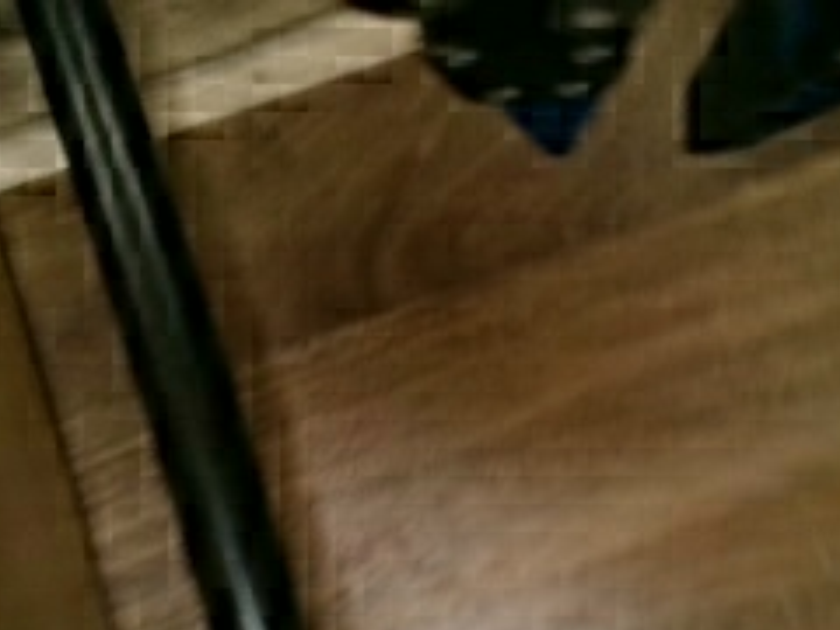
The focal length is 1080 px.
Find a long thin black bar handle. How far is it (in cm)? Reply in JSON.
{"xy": [187, 386], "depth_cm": 24.3}
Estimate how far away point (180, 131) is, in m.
0.328
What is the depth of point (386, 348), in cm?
31.5
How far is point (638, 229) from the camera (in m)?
0.317
